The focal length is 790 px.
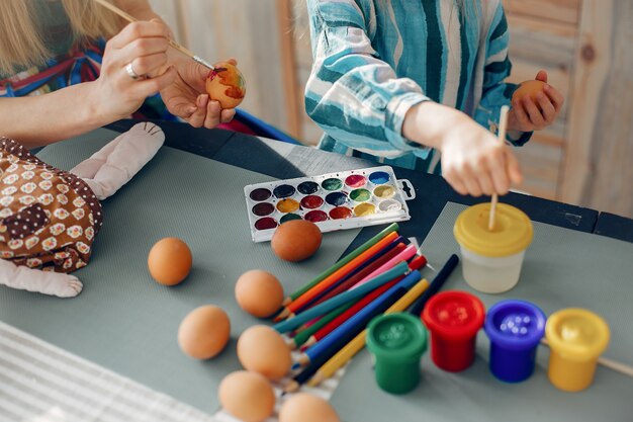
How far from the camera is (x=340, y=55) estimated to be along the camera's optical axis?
979 mm

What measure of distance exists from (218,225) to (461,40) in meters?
0.46

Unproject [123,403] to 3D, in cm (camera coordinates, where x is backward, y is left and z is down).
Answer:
(-81, 20, 20)

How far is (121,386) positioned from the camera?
82 centimetres

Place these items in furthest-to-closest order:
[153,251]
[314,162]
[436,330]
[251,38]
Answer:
1. [251,38]
2. [314,162]
3. [153,251]
4. [436,330]

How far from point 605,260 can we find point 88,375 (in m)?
0.60

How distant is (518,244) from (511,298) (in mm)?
83

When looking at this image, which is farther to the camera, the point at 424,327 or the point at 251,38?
the point at 251,38

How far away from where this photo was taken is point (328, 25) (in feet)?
3.33

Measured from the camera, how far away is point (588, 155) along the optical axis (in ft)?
5.98

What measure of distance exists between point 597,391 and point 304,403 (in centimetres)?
29

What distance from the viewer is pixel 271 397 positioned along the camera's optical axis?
2.52 ft

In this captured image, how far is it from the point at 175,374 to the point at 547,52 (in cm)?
123

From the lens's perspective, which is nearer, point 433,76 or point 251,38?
point 433,76

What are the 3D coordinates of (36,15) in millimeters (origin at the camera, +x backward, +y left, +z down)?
(-1301, 463, -323)

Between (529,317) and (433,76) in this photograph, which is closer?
(529,317)

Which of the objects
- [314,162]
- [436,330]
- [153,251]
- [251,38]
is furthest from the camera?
[251,38]

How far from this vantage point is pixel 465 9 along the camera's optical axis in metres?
1.15

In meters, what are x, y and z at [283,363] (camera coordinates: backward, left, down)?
(-0.79, 0.03, 0.15)

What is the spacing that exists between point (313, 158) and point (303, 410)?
47 cm

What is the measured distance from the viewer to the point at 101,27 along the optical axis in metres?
1.37

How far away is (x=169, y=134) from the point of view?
1201 millimetres

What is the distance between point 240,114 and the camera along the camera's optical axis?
4.25 feet
